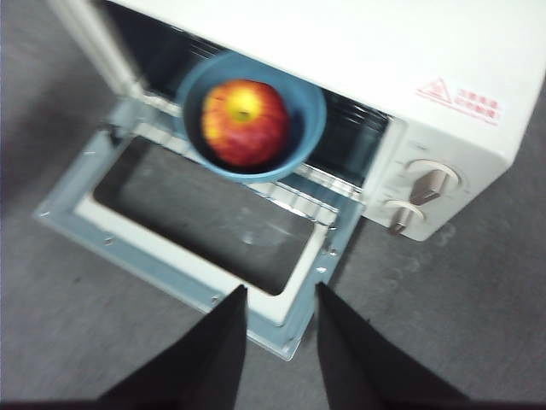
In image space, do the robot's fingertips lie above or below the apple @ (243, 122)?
Below

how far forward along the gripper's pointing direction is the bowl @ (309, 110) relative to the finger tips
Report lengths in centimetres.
22.0

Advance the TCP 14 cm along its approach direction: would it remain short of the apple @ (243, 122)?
Yes

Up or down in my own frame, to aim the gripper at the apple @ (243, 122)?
up

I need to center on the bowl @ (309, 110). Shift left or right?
right

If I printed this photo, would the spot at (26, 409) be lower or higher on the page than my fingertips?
Lower

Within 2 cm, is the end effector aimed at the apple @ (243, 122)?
No

